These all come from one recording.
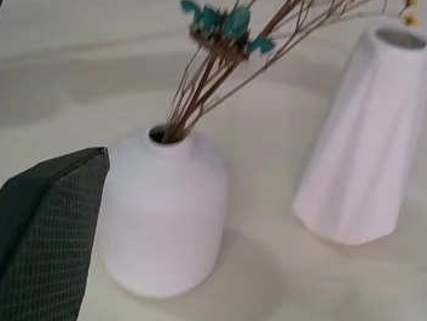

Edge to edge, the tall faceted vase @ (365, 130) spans two inches.
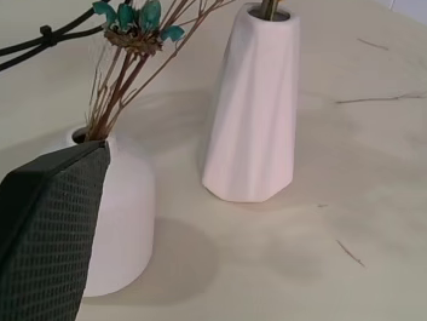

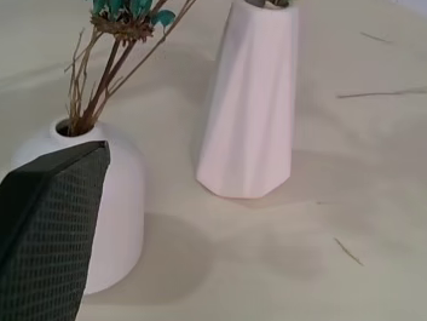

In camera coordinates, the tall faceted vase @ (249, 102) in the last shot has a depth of thirteen inches.
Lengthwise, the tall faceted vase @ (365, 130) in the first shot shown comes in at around six inches.
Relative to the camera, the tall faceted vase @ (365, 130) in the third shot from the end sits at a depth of eleven inches.
